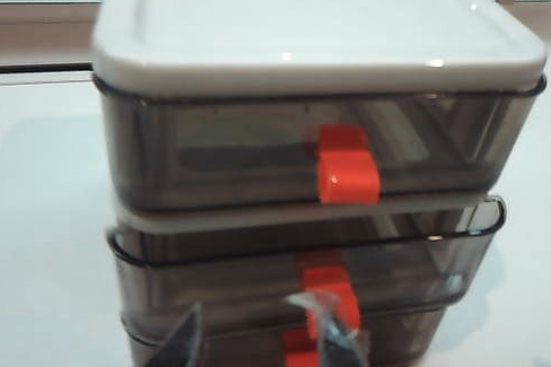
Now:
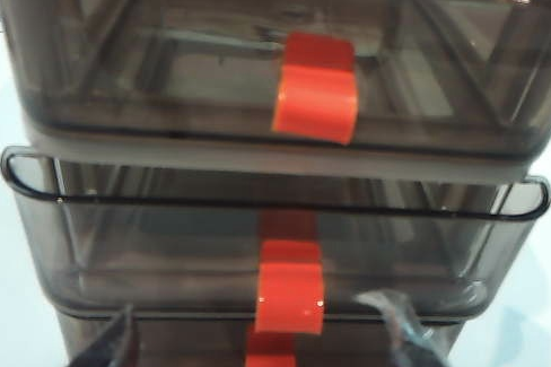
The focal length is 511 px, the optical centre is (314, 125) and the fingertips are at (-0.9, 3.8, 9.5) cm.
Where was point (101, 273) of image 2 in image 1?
[174, 310]
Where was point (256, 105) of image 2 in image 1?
[294, 176]
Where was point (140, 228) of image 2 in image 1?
[205, 273]
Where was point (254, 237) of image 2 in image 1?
[294, 270]
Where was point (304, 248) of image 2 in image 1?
[333, 273]
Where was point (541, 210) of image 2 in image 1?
[499, 224]
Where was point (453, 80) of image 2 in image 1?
[425, 126]
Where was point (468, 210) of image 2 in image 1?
[447, 229]
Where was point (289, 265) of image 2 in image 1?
[323, 284]
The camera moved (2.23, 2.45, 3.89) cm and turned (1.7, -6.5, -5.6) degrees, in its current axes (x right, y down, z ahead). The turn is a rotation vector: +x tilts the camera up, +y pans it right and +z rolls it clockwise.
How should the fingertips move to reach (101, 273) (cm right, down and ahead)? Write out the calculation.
In image 1: (174, 310)
Lens distortion: small
Corrected for the turn = (174, 310) rotated by (-1.7, 6.5, 5.6) degrees = (216, 311)
Disparity in x = 216 − 101 = 115 px
Pixels from centre = 216 − 314 = -98 px
Depth = (focal length × move right − pixels from centre × move ahead) / disparity = (511 × 2.23 − (-98) × 3.89) / 115 = (1139.53 − (-381.22)) / 115 = 1520.75 / 115 = 13.2 cm
Right of the camera = (x − centre x) × depth / focal length = (101 − 314) × 13.2 / 511 = -5.5 cm
Down from the camera = (y − centre y) × depth / focal length = (273 − 125) × 13.2 / 511 = 3.8 cm
Offset = (right, down, depth) − fingertips = (-5.5, 3.8, 13.2) − (-0.9, 3.8, 9.5) = (-4.6, 0.0, 3.7) cm
Would the fingertips close on that exact spot? no
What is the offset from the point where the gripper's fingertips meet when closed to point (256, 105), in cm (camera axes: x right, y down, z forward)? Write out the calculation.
In image 1: (294, 176)
Lens distortion: small
Corrected for the turn = (294, 176) rotated by (-1.7, 6.5, 5.6) degrees = (346, 192)
Disparity in x = 346 − 256 = 90 px
Pixels from centre = 346 − 314 = 32 px
Depth = (focal length × move right − pixels from centre × move ahead) / disparity = (511 × 2.23 − 32 × 3.89) / 90 = (1139.53 − 124.48) / 90 = 1015.05 / 90 = 11.3 cm
Right of the camera = (x − centre x) × depth / focal length = (256 − 314) × 11.3 / 511 = -1.3 cm
Down from the camera = (y − centre y) × depth / focal length = (105 − 125) × 11.3 / 511 = -0.4 cm
Offset = (right, down, depth) − fingertips = (-1.3, -0.4, 11.3) − (-0.9, 3.8, 9.5) = (-0.4, -4.2, 1.8) cm
Would the fingertips close on that exact spot? no
